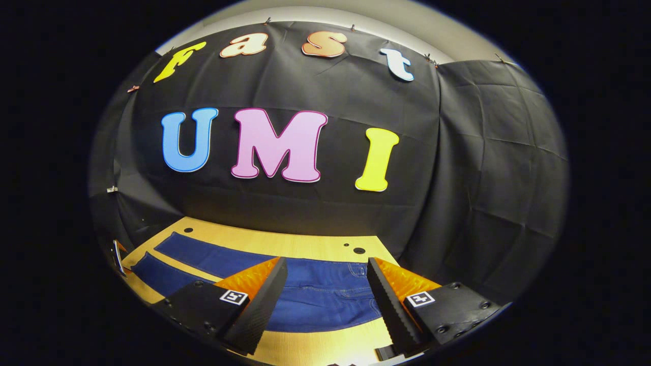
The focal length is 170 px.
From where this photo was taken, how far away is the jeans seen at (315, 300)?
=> 14.0in
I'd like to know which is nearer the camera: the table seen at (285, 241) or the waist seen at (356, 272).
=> The waist
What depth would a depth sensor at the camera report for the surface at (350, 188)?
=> 25.3in
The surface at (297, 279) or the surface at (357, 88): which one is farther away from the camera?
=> The surface at (357, 88)
